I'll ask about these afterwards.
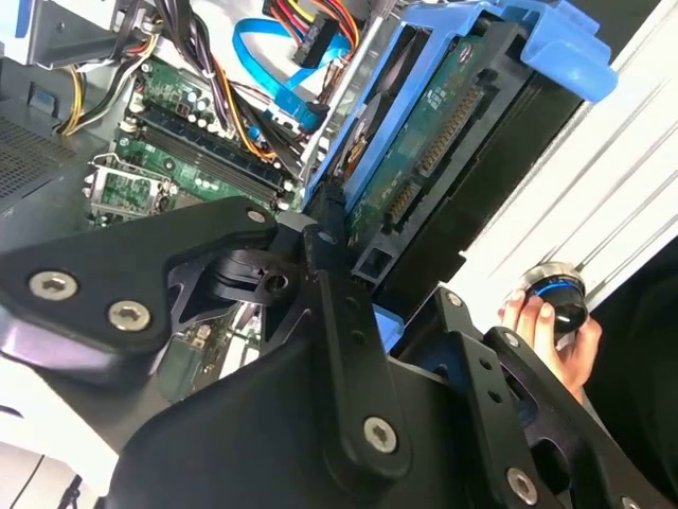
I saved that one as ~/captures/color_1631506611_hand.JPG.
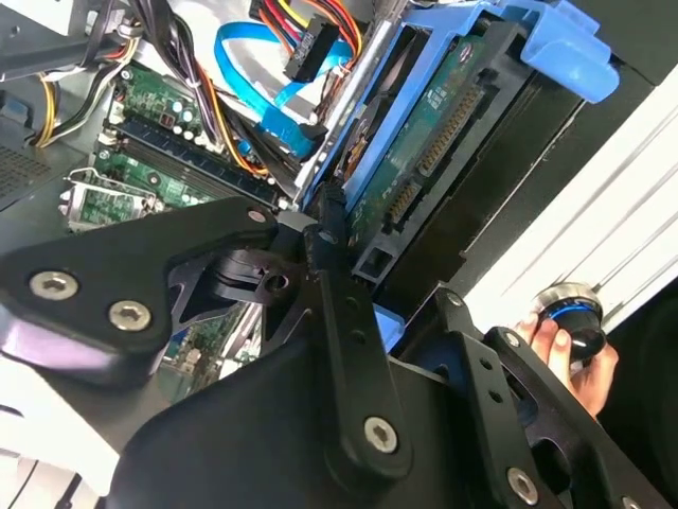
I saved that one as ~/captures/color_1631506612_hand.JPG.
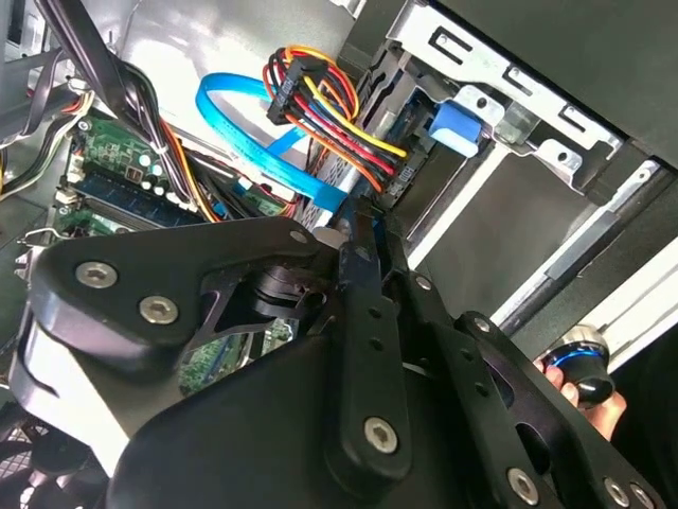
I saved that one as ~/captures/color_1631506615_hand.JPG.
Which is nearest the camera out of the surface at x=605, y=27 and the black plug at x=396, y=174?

surface at x=605, y=27

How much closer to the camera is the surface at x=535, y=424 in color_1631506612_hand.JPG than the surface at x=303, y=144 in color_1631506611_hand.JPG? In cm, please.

22.8

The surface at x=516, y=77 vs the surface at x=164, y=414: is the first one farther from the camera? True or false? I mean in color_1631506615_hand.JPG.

true

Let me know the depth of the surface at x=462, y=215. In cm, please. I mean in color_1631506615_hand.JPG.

27.6

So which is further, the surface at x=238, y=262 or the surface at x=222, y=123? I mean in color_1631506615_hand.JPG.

surface at x=222, y=123

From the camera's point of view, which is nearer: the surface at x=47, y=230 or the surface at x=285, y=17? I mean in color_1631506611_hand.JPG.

surface at x=285, y=17

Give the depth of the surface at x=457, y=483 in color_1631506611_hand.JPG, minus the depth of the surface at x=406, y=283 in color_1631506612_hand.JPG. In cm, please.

-5.5

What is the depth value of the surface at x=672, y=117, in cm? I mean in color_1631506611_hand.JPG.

37.6

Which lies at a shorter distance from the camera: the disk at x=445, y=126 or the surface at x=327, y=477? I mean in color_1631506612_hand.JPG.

surface at x=327, y=477

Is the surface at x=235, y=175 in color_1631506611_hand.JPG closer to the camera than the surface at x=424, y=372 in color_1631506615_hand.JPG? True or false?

false

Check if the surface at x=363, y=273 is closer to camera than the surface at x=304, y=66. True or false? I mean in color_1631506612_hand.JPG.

true

